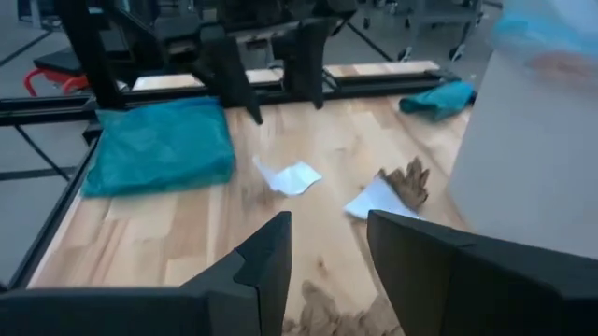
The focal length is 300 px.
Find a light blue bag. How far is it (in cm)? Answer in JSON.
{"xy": [164, 152], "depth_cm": 46.5}
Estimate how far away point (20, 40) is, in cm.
300.6
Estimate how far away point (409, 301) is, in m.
0.08
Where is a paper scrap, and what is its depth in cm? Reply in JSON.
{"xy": [290, 181], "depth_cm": 44.8}
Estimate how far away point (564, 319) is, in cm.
3.6
